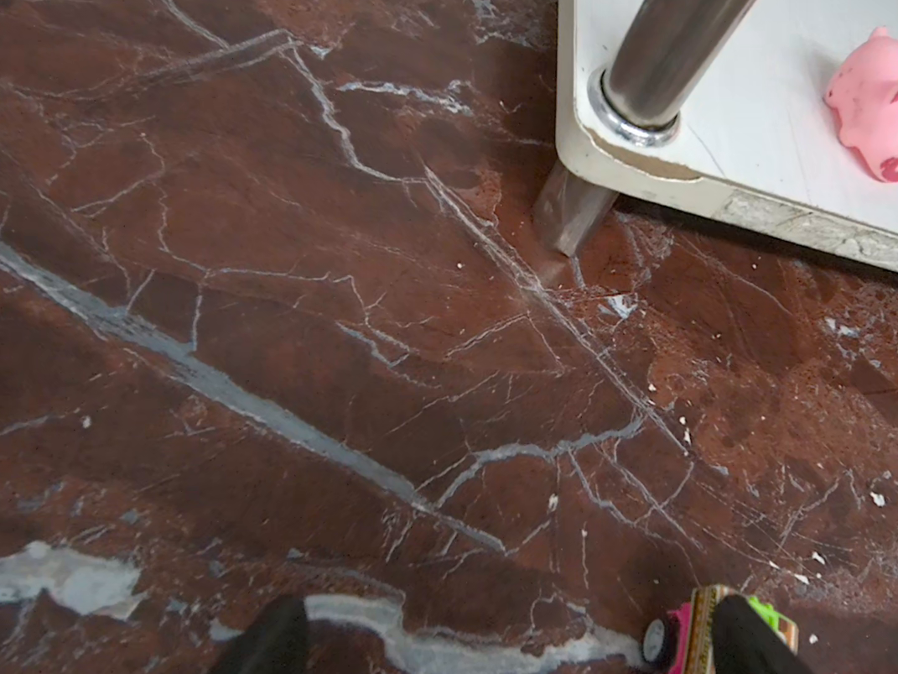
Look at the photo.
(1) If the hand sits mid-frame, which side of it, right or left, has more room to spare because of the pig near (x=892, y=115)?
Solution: left
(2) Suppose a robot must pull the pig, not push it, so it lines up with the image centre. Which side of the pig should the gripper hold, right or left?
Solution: left
